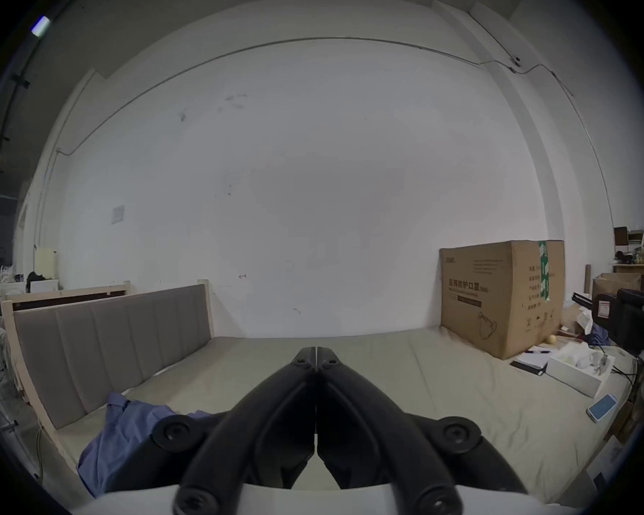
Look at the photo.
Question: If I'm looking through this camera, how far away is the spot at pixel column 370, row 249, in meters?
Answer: 1.189 meters

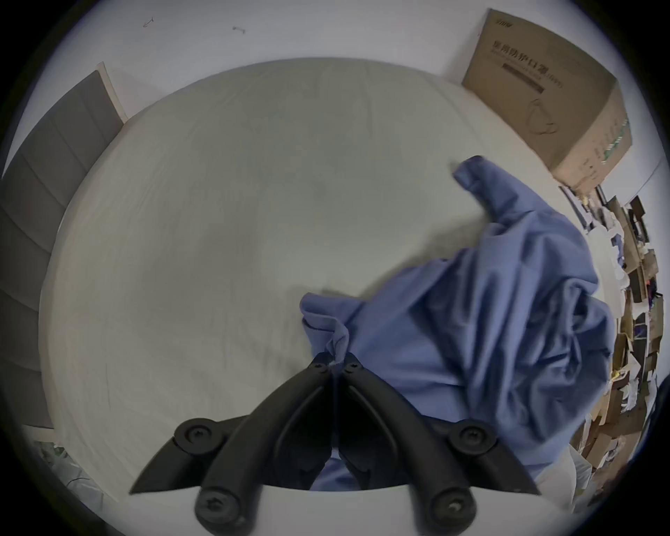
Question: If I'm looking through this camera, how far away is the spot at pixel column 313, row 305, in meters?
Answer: 0.130 meters

